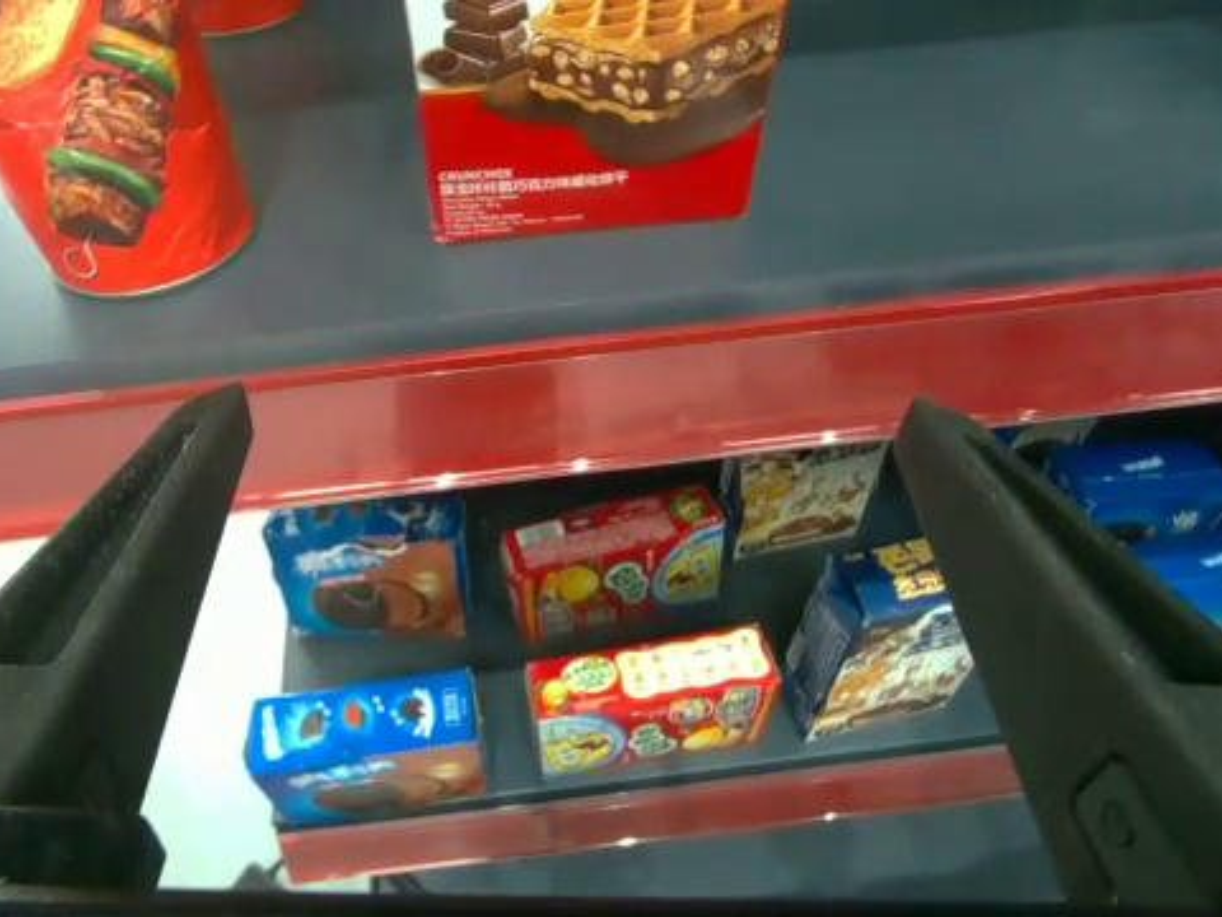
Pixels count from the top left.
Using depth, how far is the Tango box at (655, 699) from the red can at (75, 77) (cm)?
41.8 centimetres.
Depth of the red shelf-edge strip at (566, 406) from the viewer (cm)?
23.7 centimetres.
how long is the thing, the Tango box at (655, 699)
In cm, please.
14.4 centimetres.
